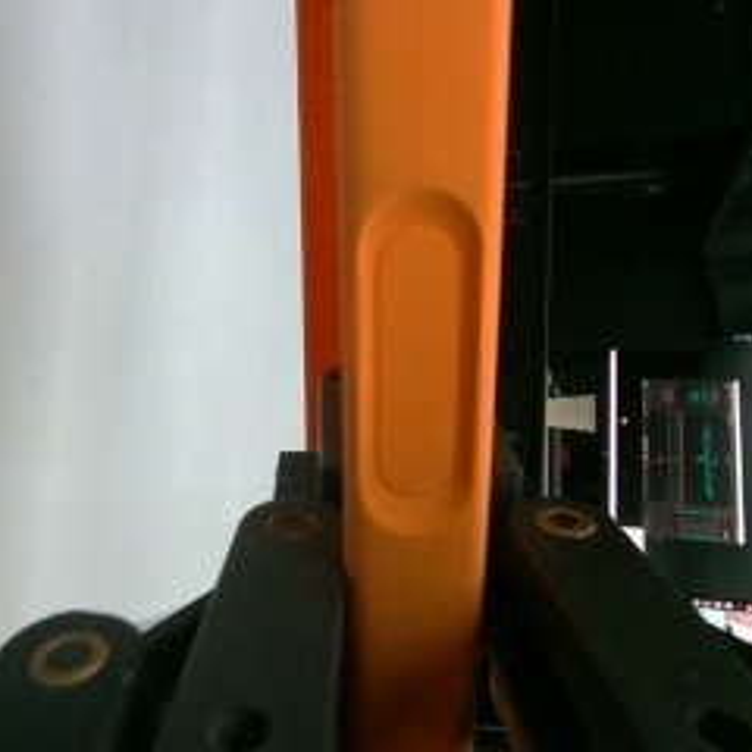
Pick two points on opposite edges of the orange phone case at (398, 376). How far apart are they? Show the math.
Actual size ≈ 1.3 cm
Edge pixels: (346, 376), (493, 376)
Apparent size = 493 - 346 = 147 px
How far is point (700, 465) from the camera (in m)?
1.542
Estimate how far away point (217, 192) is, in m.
0.312
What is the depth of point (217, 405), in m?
0.312
